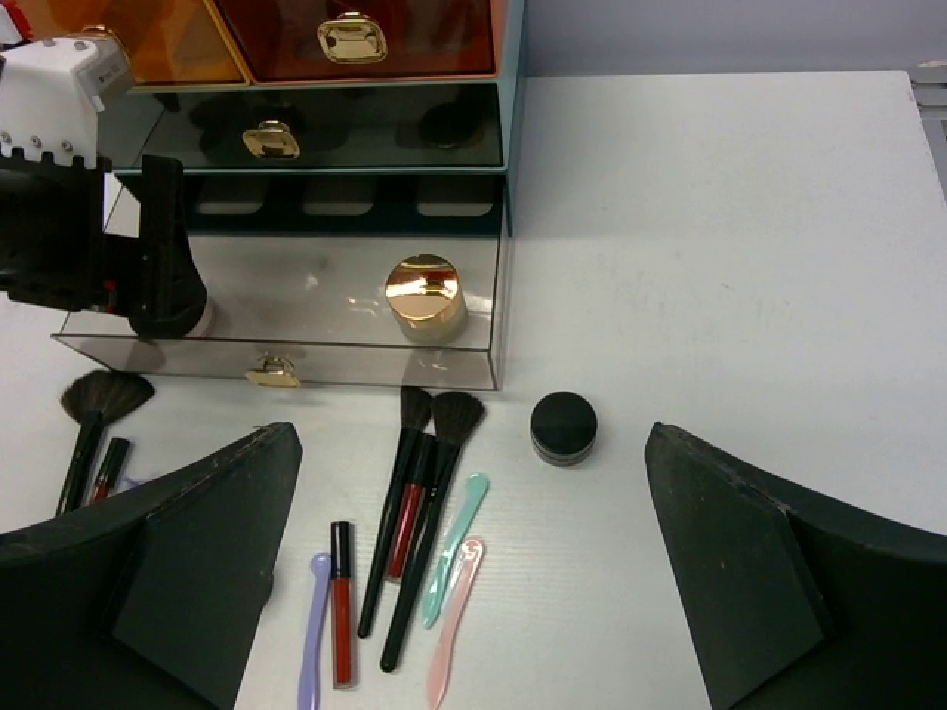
Prompt: Suppose the drawer at column 293, row 40 moved straight down the image without any sideways drift. Would it end up in the left half of the frame?
Response: yes

Prompt: Splitting the photo down the middle, which half would be safe to throw away if the part of the drawer at column 293, row 40 is needed, right or left?
Response: right

